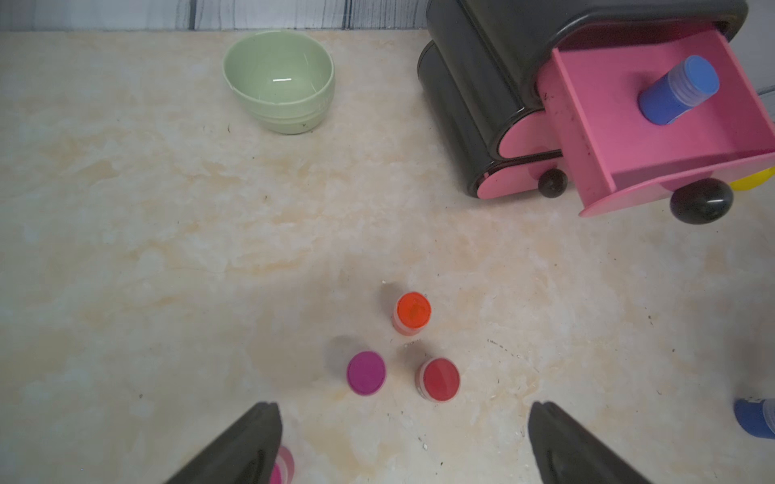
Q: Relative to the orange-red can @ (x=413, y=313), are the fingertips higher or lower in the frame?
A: lower
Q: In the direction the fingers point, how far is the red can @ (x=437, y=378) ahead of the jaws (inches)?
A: about 3.5 inches
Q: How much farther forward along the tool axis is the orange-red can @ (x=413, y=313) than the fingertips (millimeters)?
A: about 125 millimeters
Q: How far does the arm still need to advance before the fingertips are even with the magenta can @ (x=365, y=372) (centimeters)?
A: about 8.8 centimeters
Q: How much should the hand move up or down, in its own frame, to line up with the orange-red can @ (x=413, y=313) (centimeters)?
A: 6.0 centimeters down
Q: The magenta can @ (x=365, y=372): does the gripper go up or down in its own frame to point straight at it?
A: down
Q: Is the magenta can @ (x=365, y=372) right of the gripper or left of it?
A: left
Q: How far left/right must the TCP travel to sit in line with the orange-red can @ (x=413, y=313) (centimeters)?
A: 1.6 centimeters right
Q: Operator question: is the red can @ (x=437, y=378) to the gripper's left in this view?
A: no
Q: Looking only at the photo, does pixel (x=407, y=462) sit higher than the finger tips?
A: no
